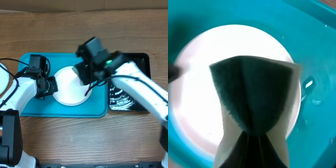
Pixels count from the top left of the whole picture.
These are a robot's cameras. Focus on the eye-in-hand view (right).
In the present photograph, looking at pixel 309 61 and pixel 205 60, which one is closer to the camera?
pixel 309 61

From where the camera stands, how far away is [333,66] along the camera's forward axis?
204 mm

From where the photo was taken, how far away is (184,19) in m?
0.25

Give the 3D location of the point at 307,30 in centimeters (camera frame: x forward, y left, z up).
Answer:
(21.1, -7.9, 7.5)

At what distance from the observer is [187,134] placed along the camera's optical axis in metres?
0.24

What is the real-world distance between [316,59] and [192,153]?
241mm

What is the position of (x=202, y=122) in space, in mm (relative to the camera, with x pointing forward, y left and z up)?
(240, 78, -61)

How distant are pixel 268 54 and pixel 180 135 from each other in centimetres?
19.5

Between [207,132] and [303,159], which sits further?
[207,132]

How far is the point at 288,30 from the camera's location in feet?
0.71

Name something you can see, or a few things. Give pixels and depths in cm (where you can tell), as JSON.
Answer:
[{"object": "plate", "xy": [198, 93], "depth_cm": 24.0}, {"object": "folded sponge", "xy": [254, 88]}]

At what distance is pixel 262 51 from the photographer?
0.685 ft

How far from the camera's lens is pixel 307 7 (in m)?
0.21

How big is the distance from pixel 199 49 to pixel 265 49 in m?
0.10

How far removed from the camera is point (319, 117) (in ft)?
0.68

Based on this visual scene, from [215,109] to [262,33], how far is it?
0.435 ft

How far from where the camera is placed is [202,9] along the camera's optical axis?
245 mm
